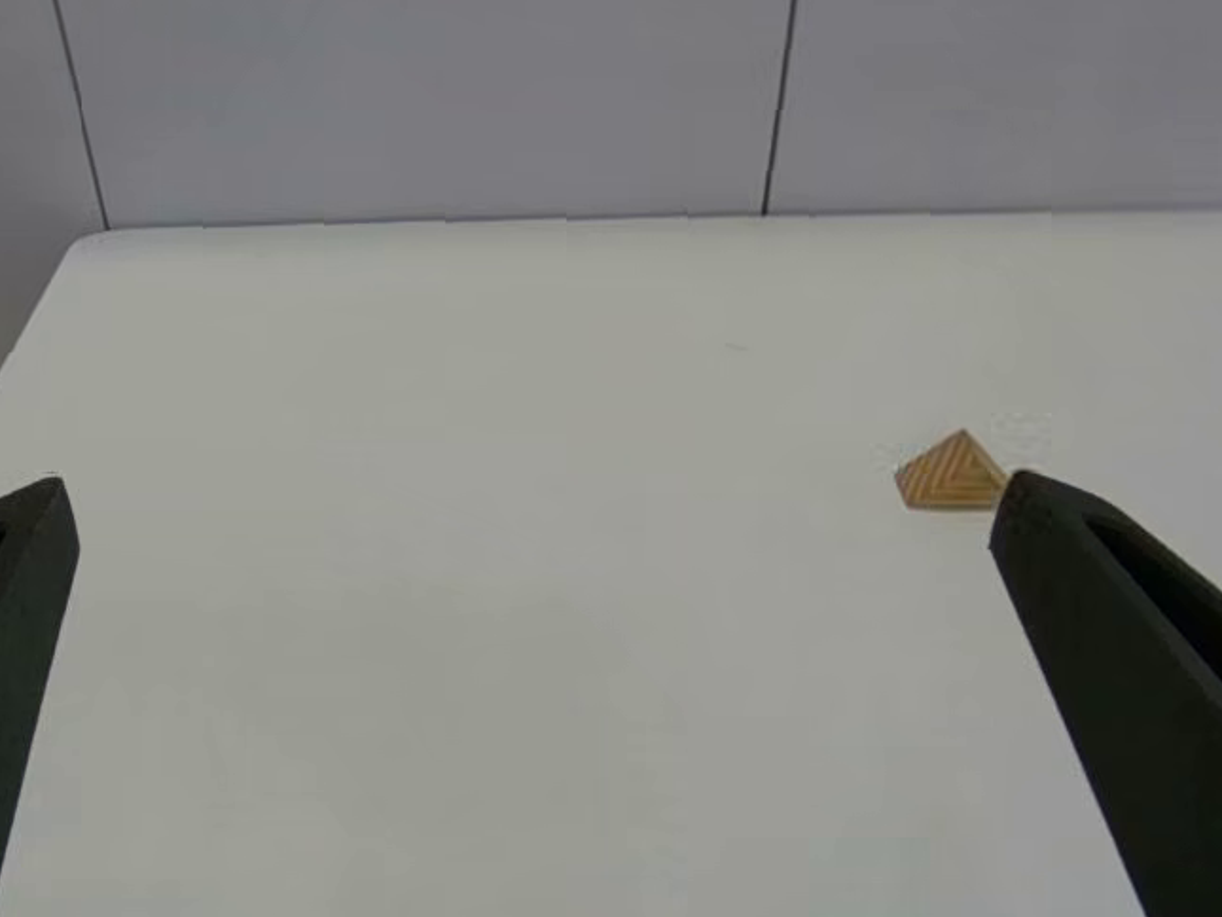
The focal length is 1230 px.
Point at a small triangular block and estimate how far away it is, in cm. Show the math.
Location: (946, 480)
Edges: (913, 508), (989, 459)
Size in the image = √((989 − 913)² + (508 − 459)²) = 90 px
True size ≈ 3.7 cm
Distance = focal length × true size ÷ size in the image = 1230 × 3.7 ÷ 90 = 50.6 cm
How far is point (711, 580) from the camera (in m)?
0.482
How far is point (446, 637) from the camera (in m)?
0.461
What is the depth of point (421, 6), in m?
0.653
